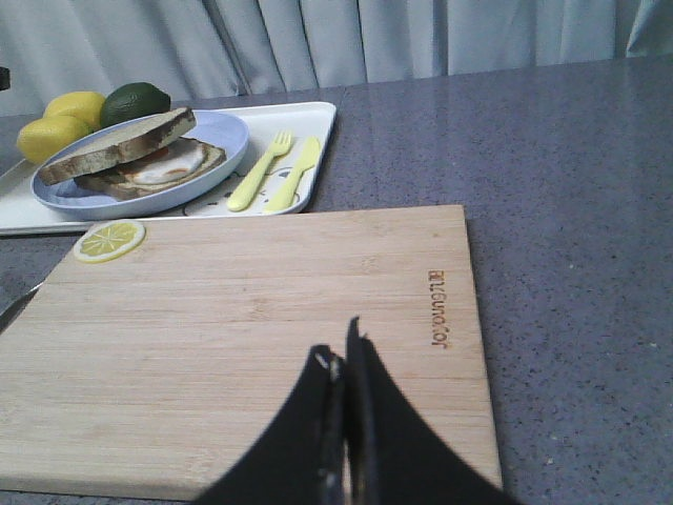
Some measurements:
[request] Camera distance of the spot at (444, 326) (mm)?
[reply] About 314 millimetres from the camera.
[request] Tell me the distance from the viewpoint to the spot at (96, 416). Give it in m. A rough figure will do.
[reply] Around 0.30 metres.
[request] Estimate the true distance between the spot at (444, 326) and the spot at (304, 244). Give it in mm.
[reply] Just about 137 millimetres.
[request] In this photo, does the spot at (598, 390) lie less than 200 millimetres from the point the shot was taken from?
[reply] No
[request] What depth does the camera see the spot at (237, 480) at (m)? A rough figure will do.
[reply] 0.07 metres from the camera.
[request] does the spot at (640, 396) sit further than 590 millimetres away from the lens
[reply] No
